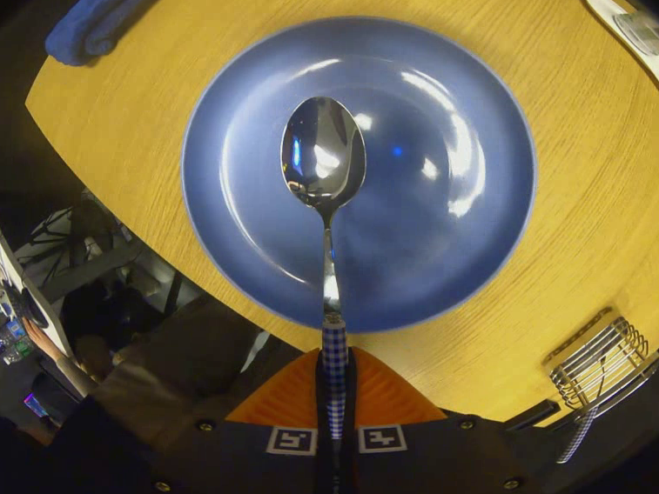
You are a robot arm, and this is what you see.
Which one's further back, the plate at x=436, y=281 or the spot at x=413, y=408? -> the plate at x=436, y=281
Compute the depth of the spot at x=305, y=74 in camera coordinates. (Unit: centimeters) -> 13.9 centimeters
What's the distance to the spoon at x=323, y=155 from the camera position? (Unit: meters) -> 0.141 meters
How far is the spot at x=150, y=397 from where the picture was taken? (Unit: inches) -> 9.3 inches
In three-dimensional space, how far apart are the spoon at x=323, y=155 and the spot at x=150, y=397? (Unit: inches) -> 13.5 inches
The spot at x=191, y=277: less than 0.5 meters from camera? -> yep
